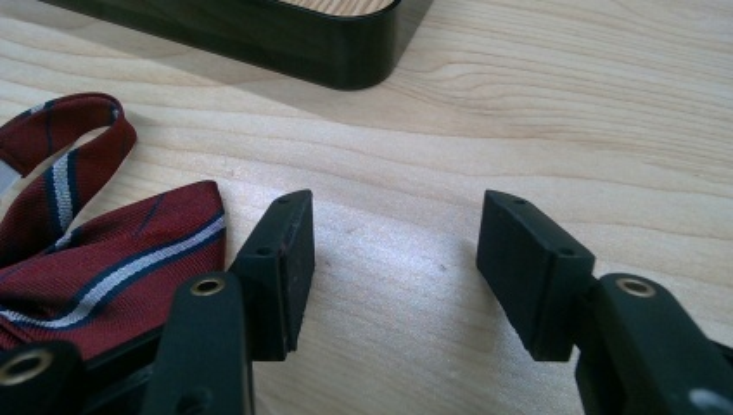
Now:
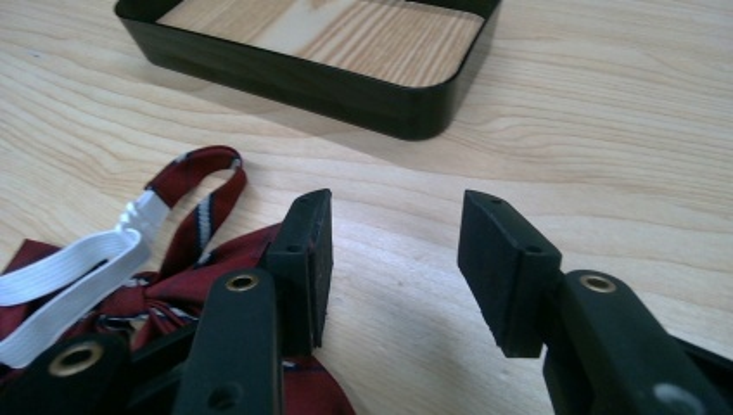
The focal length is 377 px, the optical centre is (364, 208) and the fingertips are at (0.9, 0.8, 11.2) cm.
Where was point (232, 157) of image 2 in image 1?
[112, 107]
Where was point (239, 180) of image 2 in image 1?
[124, 139]
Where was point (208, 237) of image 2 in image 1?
[70, 211]
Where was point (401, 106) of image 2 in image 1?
[335, 47]
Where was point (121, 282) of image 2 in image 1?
out of view
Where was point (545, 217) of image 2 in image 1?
[501, 177]
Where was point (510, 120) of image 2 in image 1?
[462, 67]
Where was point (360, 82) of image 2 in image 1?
[287, 17]
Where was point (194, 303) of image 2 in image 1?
[46, 303]
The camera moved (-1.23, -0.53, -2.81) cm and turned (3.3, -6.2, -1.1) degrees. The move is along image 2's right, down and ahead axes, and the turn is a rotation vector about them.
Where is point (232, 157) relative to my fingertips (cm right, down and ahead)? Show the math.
Same point in image 1: (112, 107)
Lens distortion: small
Without the rotation = (112, 107) rotated by (-3.3, 6.2, 1.1) degrees = (172, 131)
Shift in x = 172 - 232 = -60 px
Pixels from centre = 172 - 364 = -192 px
Depth = (focal length * move right - pixels from centre * move ahead) / shift = (377 * (-1.23) - (-192) * (-2.81)) / (-60) = (-463.71 - 539.52) / (-60) = -1003.23 / (-60) = 16.7 cm
Right of the camera = (x - centre x) * depth / focal length = (232 - 364) * 16.7 / 377 = -5.8 cm
Down from the camera = (y - centre y) * depth / focal length = (157 - 208) * 16.7 / 377 = -2.3 cm
From the fingertips = (right, down, depth) - fingertips = (-5.8, -2.3, 16.7) - (0.9, 0.8, 11.2) = (-6.7, -3.1, 5.5) cm
Would the fingertips close on that exact spot? no
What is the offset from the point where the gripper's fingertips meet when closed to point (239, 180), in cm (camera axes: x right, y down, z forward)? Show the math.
Same point in image 1: (124, 139)
Lens distortion: small
Without the rotation = (124, 139) rotated by (-3.3, 6.2, 1.1) degrees = (181, 161)
Shift in x = 181 - 239 = -58 px
Pixels from centre = 181 - 364 = -183 px
Depth = (focal length * move right - pixels from centre * move ahead) / shift = (377 * (-1.23) - (-183) * (-2.81)) / (-58) = (-463.71 - 514.23) / (-58) = -977.94 / (-58) = 16.9 cm
Right of the camera = (x - centre x) * depth / focal length = (239 - 364) * 16.9 / 377 = -5.6 cm
Down from the camera = (y - centre y) * depth / focal length = (180 - 208) * 16.9 / 377 = -1.3 cm
From the fingertips = (right, down, depth) - fingertips = (-5.6, -1.3, 16.9) - (0.9, 0.8, 11.2) = (-6.5, -2.1, 5.7) cm
Would the fingertips close on that exact spot? no
